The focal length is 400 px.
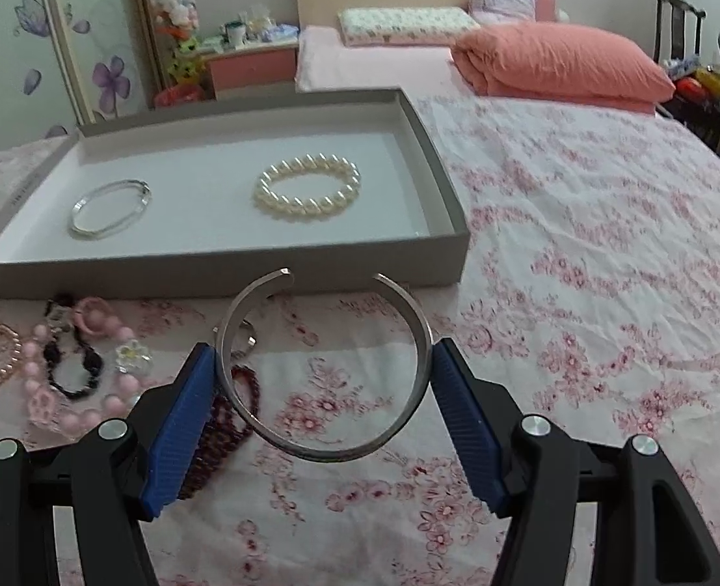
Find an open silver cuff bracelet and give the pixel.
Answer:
(326,448)

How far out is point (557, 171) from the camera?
0.935 feet

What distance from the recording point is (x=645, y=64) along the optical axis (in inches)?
35.06

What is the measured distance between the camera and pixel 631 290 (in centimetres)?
20.0

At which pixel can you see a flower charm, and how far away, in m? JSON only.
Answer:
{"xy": [130, 355], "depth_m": 0.167}

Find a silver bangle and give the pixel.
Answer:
(107, 211)

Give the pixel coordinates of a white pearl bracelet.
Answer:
(306, 185)

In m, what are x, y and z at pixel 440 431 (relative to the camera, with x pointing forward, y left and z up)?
(0.155, -0.033, -0.057)

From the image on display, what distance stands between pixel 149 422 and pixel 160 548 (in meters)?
0.086

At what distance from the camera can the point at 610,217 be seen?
245 mm

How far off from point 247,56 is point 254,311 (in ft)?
6.162

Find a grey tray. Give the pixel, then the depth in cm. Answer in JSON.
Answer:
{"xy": [221, 279], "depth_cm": 19.0}

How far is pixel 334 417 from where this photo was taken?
16.0 cm

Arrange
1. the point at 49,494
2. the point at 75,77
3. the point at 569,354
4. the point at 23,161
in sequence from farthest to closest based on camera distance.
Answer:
the point at 75,77, the point at 23,161, the point at 569,354, the point at 49,494

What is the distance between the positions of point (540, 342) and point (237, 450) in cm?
14.5

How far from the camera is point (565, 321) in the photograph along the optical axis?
0.621ft

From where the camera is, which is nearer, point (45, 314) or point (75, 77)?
point (45, 314)

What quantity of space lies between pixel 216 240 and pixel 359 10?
1.981 m

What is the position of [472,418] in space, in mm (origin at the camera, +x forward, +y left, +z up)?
(86, -26, -29)

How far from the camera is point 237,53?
1607mm

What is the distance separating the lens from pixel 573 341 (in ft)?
0.593

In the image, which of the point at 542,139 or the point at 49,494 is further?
the point at 542,139
